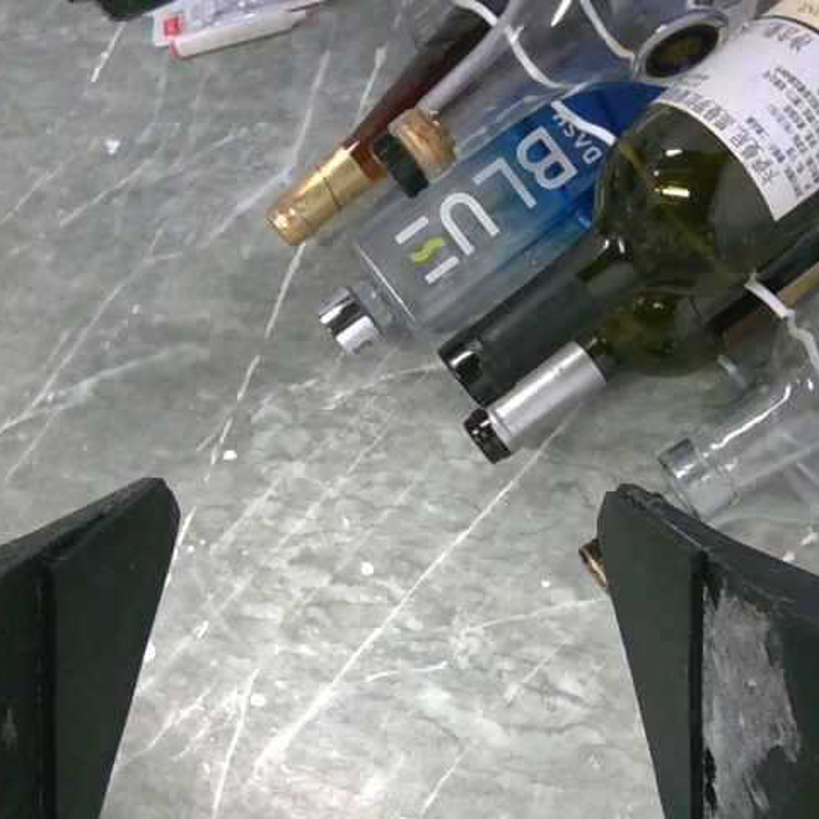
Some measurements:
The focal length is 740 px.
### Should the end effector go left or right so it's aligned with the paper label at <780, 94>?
Right!

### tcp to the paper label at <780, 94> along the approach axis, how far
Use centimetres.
Roughly 14.6 centimetres ahead of the tips.

